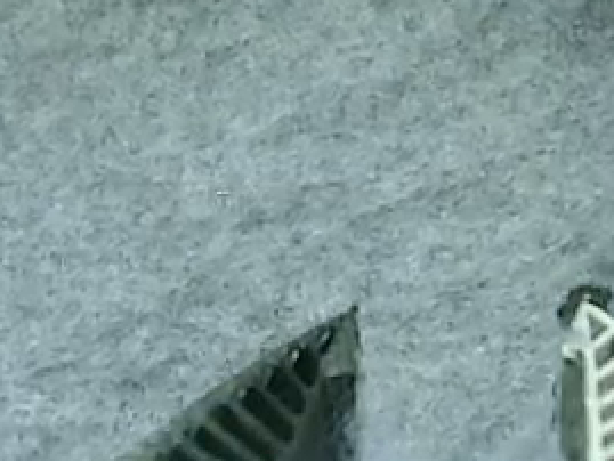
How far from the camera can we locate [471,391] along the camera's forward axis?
21.9 centimetres

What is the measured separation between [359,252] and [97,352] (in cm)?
6.5

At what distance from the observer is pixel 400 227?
23.5 centimetres

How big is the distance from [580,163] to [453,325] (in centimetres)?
4.7

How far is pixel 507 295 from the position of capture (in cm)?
22.4

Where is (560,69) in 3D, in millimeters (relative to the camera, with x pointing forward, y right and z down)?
(238, 60, -38)

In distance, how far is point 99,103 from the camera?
0.266m

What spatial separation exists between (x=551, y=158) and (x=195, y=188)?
8.5 centimetres

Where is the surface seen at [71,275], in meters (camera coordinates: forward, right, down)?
(0.252, -0.056, 0.011)

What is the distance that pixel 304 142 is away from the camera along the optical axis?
0.248m

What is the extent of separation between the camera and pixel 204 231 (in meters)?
0.247

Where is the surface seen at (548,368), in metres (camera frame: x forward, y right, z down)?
(0.217, 0.051, 0.029)

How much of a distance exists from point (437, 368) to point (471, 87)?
68 millimetres

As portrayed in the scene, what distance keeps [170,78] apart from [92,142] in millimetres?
25

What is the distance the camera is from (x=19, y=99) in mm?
273

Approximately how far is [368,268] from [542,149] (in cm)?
4.8

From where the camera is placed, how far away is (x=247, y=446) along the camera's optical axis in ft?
0.365

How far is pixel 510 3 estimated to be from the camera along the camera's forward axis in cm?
24.7
